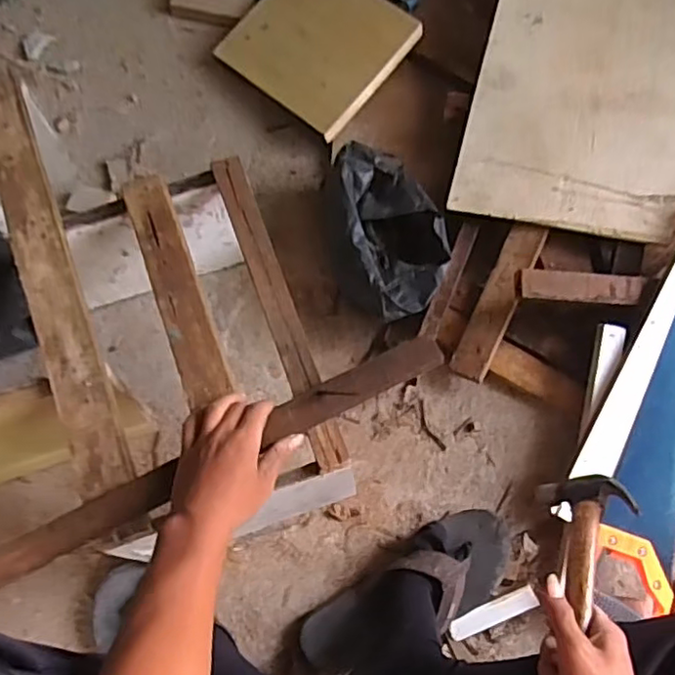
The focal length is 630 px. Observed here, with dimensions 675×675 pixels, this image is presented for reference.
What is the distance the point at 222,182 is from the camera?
2.441 ft

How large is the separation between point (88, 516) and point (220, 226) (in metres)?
0.389

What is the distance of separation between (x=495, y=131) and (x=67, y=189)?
563mm

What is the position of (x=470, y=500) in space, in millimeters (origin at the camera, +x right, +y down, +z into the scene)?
(164, 204, 735)

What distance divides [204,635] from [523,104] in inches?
28.85

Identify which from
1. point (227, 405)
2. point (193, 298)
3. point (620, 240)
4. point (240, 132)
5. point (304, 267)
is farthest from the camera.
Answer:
point (240, 132)

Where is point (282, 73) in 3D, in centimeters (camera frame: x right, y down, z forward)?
(-6.5, -33.8, 97.1)

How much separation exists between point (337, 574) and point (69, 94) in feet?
2.531

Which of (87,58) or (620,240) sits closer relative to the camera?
(620,240)

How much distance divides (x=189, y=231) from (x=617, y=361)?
0.527 meters

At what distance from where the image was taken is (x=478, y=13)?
37.76 inches

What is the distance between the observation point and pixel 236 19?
40.90 inches

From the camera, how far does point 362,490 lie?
2.463 feet

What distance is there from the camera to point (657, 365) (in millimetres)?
711

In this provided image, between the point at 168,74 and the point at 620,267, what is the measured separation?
688mm

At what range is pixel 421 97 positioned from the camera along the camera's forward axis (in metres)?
0.936

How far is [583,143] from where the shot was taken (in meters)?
0.825

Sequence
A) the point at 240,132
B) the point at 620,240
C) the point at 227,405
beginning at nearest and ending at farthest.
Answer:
1. the point at 227,405
2. the point at 620,240
3. the point at 240,132

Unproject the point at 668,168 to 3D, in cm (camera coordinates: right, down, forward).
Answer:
(40.2, -19.2, 78.4)

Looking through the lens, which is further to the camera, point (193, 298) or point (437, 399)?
point (437, 399)

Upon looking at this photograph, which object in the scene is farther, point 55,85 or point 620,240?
point 55,85

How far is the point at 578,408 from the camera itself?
2.472 feet

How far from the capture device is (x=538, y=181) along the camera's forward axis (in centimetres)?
82.1
